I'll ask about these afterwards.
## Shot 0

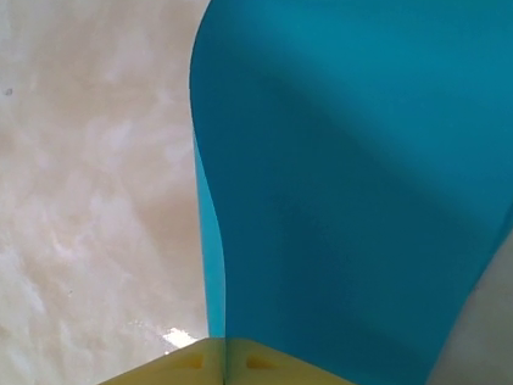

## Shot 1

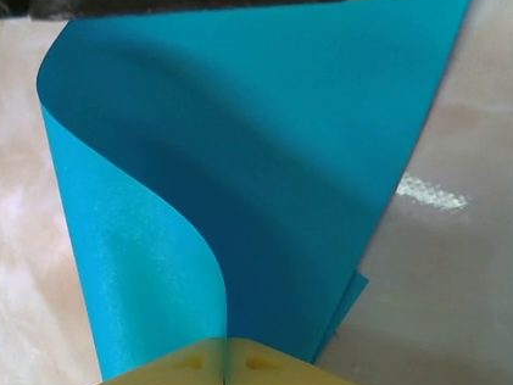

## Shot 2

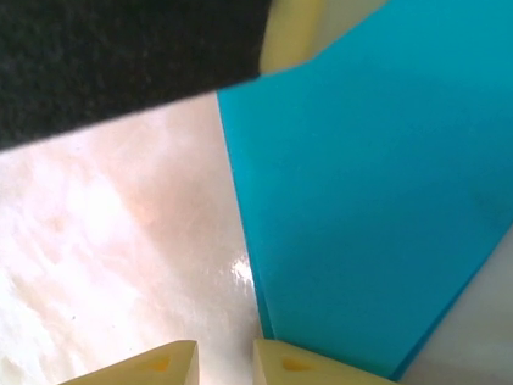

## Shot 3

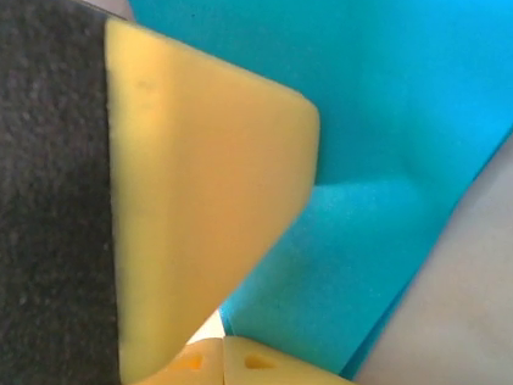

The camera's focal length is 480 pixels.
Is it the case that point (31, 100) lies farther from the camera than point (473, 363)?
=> no
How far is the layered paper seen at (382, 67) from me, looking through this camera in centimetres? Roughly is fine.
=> 7 centimetres
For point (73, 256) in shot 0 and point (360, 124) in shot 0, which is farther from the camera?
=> point (73, 256) in shot 0
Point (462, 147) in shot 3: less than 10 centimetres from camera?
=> yes
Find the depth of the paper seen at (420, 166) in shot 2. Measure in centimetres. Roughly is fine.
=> 8 centimetres
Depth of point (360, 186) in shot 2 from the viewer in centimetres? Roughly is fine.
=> 8 centimetres
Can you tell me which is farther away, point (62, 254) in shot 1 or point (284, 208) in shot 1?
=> point (62, 254) in shot 1
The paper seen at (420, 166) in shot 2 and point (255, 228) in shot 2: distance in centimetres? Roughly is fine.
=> 3 centimetres
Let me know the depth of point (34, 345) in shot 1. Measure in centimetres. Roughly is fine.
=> 15 centimetres
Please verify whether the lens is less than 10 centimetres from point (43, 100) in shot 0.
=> no
